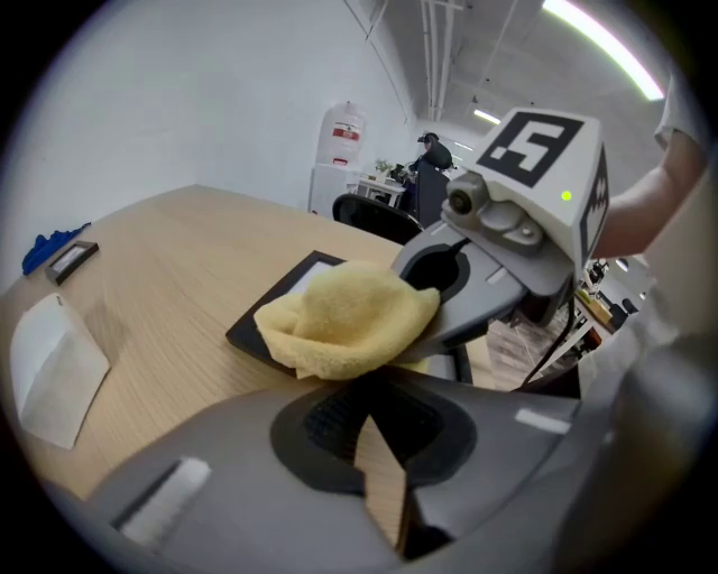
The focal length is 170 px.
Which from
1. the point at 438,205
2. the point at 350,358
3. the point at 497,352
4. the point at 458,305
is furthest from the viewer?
the point at 497,352

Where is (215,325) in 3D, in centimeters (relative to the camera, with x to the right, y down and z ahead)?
(-12.8, 3.5, 12.2)

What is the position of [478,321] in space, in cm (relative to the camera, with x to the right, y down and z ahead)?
(6.3, 1.9, 7.9)

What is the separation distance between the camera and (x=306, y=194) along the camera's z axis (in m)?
1.196

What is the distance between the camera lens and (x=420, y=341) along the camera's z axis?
3.68 inches

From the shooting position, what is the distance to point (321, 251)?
0.253 meters

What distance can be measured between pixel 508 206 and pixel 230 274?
0.859 feet

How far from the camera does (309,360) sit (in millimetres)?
67

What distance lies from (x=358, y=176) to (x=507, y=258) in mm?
1481

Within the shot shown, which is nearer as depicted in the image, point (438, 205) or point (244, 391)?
point (244, 391)

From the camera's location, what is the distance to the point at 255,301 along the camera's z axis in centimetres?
15.5

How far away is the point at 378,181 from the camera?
1.888m

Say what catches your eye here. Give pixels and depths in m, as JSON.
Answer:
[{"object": "cloth", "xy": [342, 318], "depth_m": 0.082}]

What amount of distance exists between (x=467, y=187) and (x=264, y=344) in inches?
6.88

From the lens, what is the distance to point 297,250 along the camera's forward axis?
0.242 metres

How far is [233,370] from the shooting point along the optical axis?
0.101 meters

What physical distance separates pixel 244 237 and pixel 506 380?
1749mm

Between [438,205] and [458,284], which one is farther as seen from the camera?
[438,205]
